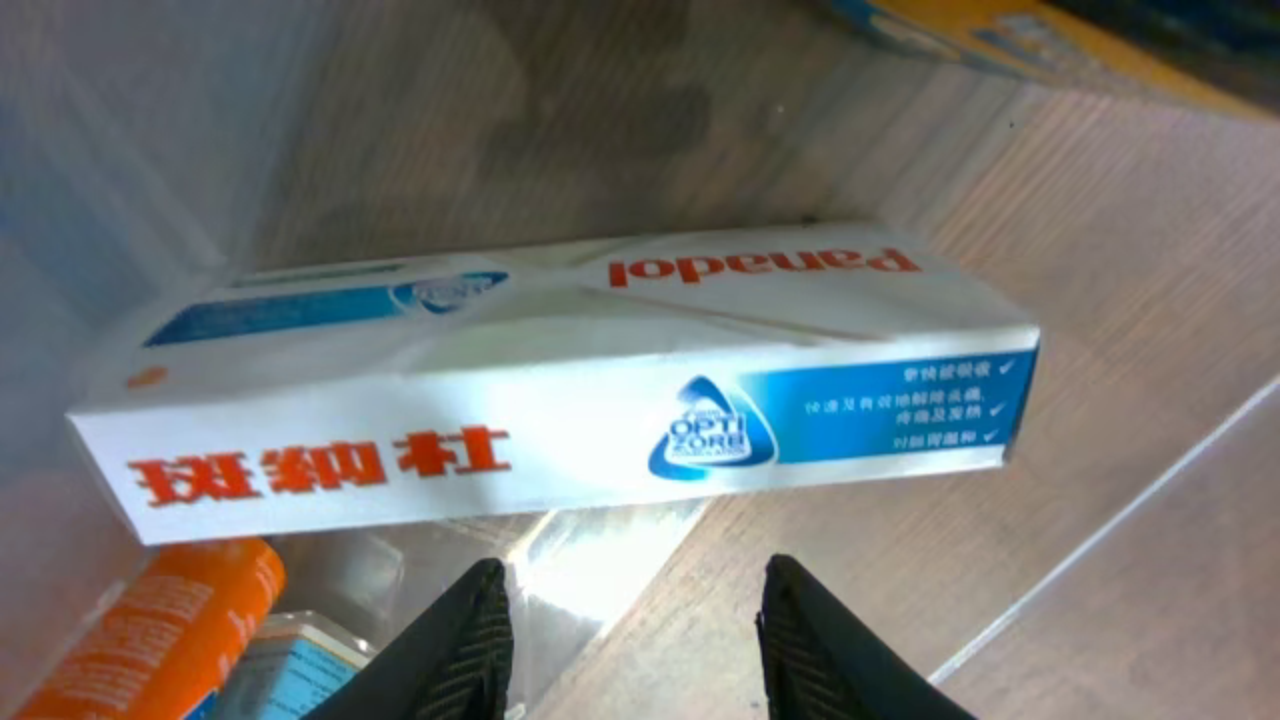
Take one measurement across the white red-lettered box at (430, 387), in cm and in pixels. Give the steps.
Real size ≈ 11.9 cm
Edges: (70, 418), (1039, 336)
Apparent size = √((1039 − 70)² + (418 − 336)²) = 972 px
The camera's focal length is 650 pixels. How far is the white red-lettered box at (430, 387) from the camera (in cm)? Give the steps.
Distance from the camera = focal length × real size ÷ apparent size = 650 × 11.9 ÷ 972 = 8.0 cm
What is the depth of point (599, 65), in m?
0.113
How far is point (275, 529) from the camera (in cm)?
8.8
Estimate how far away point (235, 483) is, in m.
0.083
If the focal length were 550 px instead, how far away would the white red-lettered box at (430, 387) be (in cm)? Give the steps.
Distance from the camera = focal length × real size ÷ apparent size = 550 × 11.9 ÷ 972 = 6.7 cm
